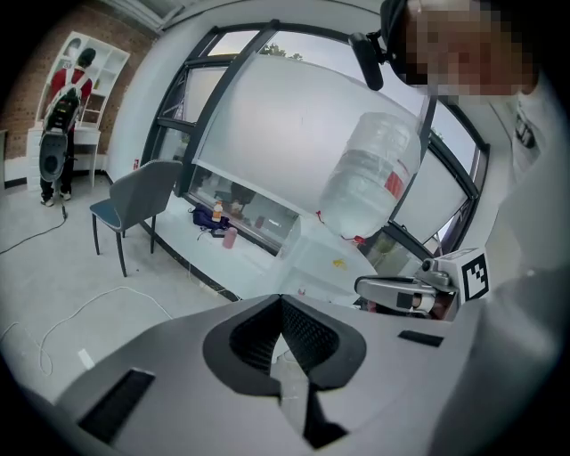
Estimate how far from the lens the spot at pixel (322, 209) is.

17.2 inches.

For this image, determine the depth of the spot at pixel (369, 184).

12.9 inches.

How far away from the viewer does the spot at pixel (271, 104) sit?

33.7 inches.

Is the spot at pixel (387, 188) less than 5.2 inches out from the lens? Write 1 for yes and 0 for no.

0

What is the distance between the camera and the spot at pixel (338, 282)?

15.2 inches.

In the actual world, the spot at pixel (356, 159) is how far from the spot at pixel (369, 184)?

3.4 inches.

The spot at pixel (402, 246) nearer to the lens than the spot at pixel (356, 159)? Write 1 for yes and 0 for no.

0

